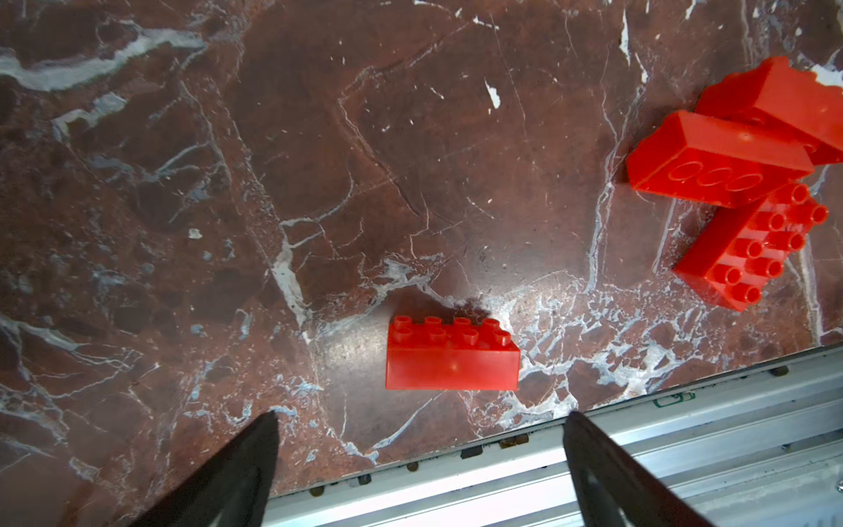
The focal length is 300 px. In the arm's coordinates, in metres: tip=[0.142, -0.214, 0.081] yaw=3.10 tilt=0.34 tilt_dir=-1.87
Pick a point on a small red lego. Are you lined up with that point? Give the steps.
Small red lego: pixel (736, 257)
Going straight down, the gripper lands at: (408, 366)
Error right in the image: about 0.172 m
Error up in the image: about 0.045 m
Image right, in the arm's axes = (cos(yaw), sin(yaw)) = (cos(3.10), sin(3.10)) = (-0.999, 0.042)
Image up, in the arm's axes = (-sin(yaw), cos(yaw)) = (-0.042, -0.999)
Move = error right * image right + error up * image up = 0.172 * (-0.999, 0.042) + 0.045 * (-0.042, -0.999) = (-0.174, -0.038) m
Goal = tip + move = (0.142, -0.214) + (-0.174, -0.038) = (-0.032, -0.252) m
Length of the move = sqrt((-0.174)^2 + (-0.038)^2) = 0.178 m
Lined up (within 0.02 m)? 0.178 >= 0.02, so no
